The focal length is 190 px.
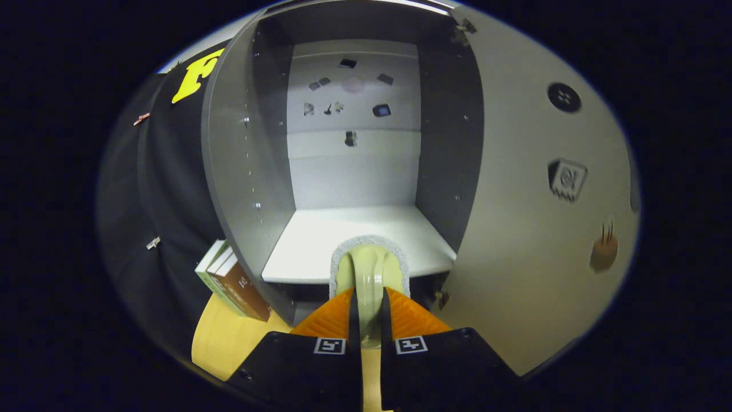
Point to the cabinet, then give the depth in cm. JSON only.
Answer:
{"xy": [239, 171], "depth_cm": 23.1}

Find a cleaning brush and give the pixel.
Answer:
[368,268]

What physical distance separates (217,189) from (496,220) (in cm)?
36.3

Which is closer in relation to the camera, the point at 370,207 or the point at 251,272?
the point at 251,272

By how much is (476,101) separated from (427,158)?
0.236m

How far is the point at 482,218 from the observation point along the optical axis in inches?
9.25

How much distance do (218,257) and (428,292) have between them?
55.3 centimetres

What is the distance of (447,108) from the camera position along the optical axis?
0.955 feet

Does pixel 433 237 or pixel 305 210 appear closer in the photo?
pixel 433 237

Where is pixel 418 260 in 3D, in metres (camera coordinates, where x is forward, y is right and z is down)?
(0.328, 0.088, 0.098)

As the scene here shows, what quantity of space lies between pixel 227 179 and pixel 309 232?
241mm

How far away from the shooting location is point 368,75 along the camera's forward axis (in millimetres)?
358

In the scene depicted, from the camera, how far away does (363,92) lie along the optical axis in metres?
0.384

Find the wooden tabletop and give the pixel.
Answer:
(229,338)

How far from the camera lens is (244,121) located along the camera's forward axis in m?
0.214

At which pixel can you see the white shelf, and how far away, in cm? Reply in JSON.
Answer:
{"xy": [321, 246], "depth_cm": 36.5}

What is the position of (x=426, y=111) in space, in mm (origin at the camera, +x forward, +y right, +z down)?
(382, 138, -288)

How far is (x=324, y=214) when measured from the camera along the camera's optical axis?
493mm

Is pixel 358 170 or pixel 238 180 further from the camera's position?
pixel 358 170

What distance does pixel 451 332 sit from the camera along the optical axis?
68mm

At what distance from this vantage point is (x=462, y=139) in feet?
0.880
